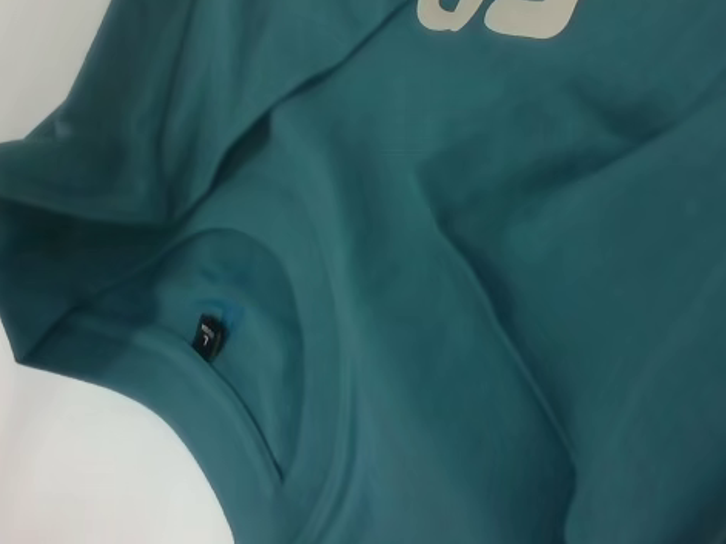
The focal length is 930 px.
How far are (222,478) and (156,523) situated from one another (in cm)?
4.1

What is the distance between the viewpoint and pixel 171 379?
14.81 inches

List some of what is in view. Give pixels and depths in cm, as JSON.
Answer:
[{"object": "dark neck label", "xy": [204, 333], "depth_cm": 36.9}, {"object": "blue shirt", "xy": [537, 265], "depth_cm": 27.0}]

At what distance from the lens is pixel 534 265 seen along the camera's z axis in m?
0.270

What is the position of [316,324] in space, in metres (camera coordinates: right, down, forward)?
(-0.016, 0.018, 0.330)

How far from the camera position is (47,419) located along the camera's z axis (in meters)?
0.433

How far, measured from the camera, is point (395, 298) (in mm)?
300

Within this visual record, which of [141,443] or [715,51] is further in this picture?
[141,443]

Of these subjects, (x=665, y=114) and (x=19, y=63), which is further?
(x=19, y=63)

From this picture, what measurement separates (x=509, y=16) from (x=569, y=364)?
0.400 feet

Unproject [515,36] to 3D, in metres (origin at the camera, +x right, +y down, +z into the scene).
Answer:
(0.050, -0.077, 0.303)

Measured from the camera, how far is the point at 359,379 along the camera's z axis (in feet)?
0.975

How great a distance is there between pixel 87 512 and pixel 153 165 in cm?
14.7

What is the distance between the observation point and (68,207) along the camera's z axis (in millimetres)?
381

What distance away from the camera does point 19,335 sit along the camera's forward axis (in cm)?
40.0

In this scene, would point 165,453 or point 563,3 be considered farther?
point 165,453

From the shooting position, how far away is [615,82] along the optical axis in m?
0.270

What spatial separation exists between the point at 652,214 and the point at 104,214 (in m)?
0.232
